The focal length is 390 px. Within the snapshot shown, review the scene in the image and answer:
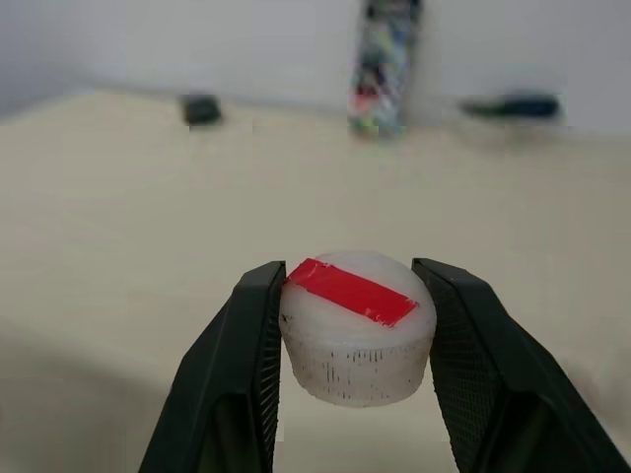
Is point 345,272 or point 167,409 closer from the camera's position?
point 167,409

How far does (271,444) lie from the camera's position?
0.072 meters

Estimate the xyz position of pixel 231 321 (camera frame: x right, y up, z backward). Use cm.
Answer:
(-1.4, -1.5, -7.0)

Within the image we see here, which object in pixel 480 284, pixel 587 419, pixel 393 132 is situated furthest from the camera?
pixel 393 132

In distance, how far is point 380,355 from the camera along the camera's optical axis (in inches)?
2.83

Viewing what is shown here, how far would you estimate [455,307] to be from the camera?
7.4 cm

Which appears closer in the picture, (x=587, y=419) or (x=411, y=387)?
(x=587, y=419)

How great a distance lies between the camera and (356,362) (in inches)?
2.87

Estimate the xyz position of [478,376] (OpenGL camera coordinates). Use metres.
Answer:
(0.028, -0.023, -0.064)

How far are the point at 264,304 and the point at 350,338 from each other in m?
0.017

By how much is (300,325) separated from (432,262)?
1.64 inches

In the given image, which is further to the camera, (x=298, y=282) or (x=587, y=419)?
(x=298, y=282)

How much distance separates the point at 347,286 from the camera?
81 millimetres

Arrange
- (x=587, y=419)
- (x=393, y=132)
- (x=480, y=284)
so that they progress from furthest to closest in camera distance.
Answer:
(x=393, y=132)
(x=480, y=284)
(x=587, y=419)

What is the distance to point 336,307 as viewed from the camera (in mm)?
78

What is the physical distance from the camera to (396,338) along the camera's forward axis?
0.072 metres

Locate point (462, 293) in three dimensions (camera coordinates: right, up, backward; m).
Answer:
(0.029, -0.011, -0.075)

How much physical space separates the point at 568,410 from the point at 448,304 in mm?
27

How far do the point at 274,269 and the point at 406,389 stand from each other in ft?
0.127

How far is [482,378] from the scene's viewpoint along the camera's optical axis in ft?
0.206

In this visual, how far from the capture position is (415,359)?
0.076 meters
